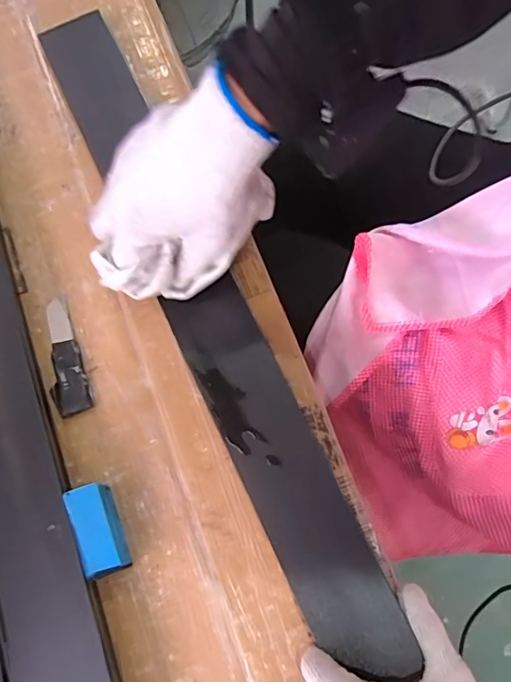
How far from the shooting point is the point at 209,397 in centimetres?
34.7

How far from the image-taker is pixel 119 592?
31.2 cm

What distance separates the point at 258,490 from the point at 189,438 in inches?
2.67

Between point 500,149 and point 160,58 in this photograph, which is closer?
point 160,58

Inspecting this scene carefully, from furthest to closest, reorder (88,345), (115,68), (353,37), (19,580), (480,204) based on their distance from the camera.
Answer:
(115,68) → (480,204) → (88,345) → (19,580) → (353,37)

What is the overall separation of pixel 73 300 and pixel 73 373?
6.4 cm

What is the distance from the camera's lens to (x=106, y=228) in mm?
351

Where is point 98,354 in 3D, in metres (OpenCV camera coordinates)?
(-0.123, 0.017, 0.380)

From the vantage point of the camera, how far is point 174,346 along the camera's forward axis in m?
0.381

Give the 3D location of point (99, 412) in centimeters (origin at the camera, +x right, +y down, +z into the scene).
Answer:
(-11.9, 6.0, 36.3)

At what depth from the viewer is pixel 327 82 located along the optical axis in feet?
0.967

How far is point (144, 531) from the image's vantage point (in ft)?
1.068

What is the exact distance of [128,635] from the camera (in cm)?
30.1

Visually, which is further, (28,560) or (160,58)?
(160,58)

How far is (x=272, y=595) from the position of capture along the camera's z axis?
0.305m

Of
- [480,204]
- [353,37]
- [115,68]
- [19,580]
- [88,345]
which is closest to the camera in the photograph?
[353,37]

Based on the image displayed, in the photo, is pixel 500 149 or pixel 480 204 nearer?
pixel 480 204

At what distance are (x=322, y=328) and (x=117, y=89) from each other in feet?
1.068

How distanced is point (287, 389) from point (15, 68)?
396mm

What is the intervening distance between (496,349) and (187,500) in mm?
291

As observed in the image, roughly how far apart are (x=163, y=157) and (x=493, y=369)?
0.996ft

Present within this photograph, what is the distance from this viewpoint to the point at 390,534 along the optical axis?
49.4 centimetres

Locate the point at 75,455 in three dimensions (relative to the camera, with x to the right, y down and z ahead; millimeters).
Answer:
(-135, 91, 351)
